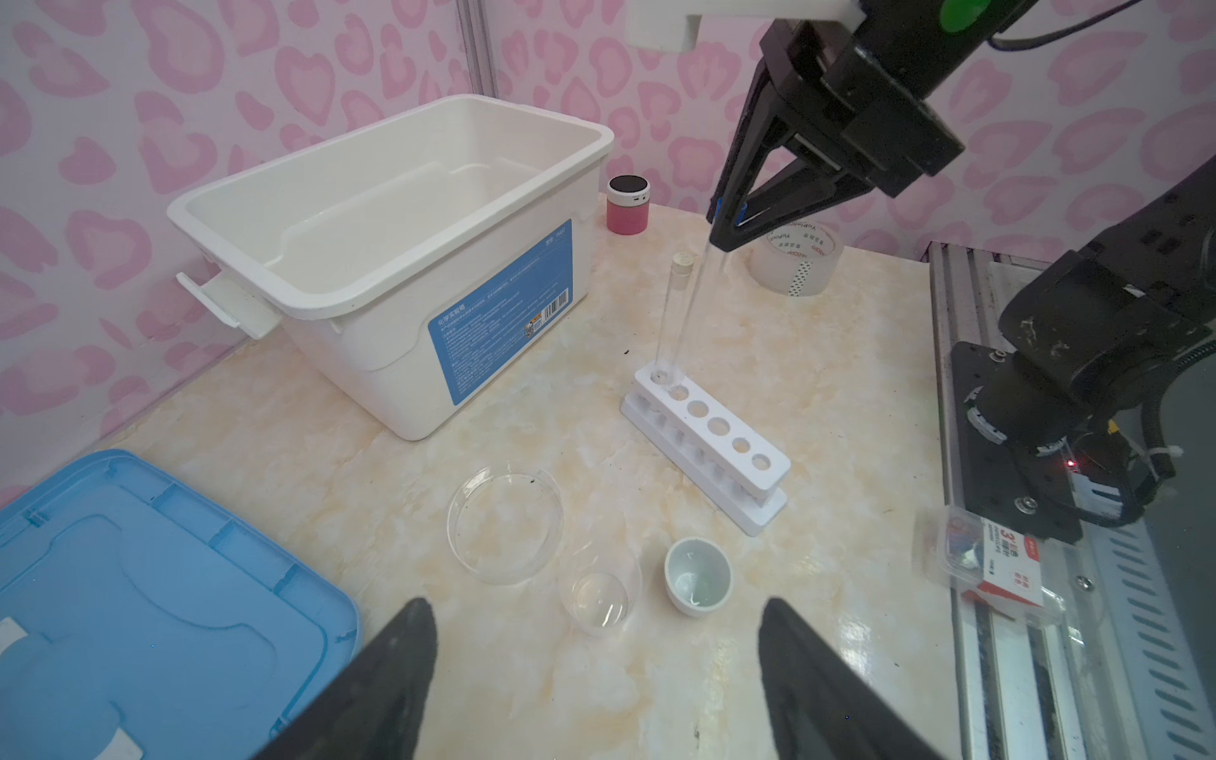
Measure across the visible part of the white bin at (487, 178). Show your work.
Physical size ≈ 28.5 cm
Edges: (366, 127), (467, 400)
Apparent size = √((467 − 366)² + (400 − 127)²) = 291 px
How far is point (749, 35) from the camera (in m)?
0.549
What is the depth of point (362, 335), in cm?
28.3
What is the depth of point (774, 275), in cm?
51.5
